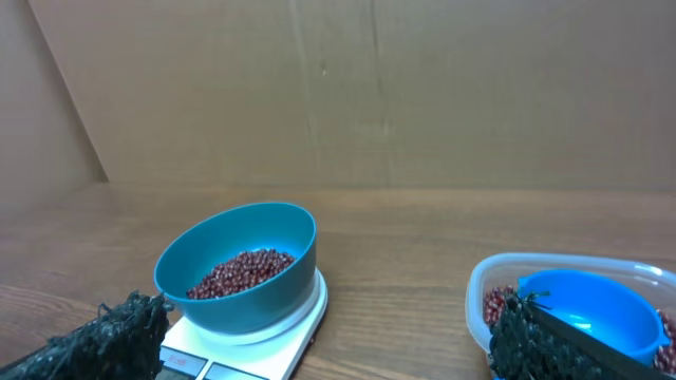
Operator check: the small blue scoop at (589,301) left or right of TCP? right
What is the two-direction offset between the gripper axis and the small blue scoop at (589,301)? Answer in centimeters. 21.1cm right / 13.2cm down
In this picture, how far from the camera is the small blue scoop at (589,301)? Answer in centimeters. about 28.3cm
